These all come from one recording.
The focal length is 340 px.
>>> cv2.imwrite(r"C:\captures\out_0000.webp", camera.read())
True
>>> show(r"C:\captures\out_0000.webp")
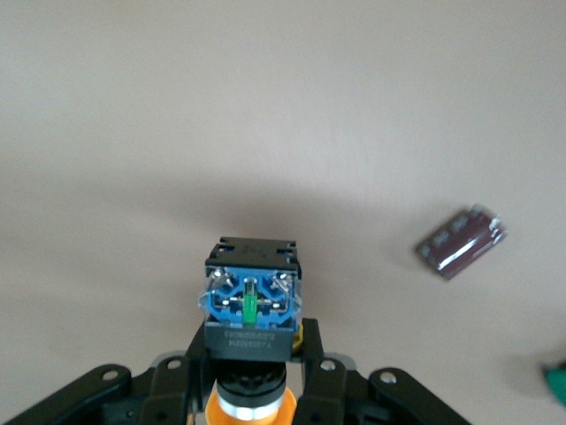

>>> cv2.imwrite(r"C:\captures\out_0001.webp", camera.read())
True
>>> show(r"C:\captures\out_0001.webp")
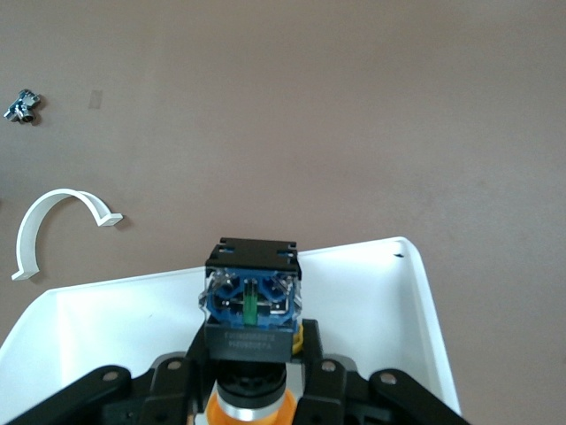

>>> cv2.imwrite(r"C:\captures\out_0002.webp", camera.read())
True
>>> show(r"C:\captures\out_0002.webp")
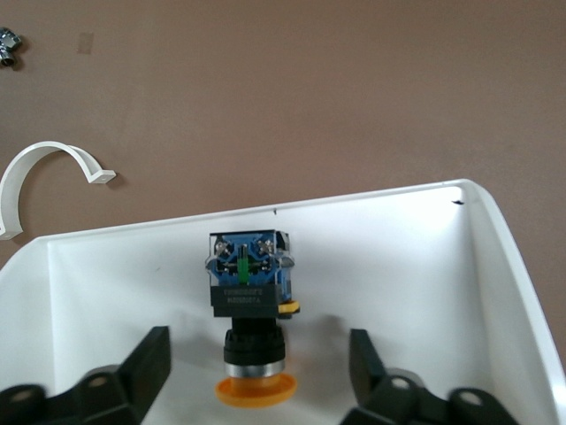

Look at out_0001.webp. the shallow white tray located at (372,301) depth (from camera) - 194mm
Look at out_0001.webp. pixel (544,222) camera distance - 357mm
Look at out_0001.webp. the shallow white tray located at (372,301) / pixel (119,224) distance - 424mm
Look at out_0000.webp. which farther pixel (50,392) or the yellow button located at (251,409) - Pixel (50,392)
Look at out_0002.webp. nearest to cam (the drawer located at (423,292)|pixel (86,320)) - The drawer located at (423,292)
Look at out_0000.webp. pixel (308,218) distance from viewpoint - 261mm
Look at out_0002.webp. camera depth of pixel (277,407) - 181mm
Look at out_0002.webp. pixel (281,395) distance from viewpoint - 151mm
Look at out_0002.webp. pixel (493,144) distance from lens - 352mm
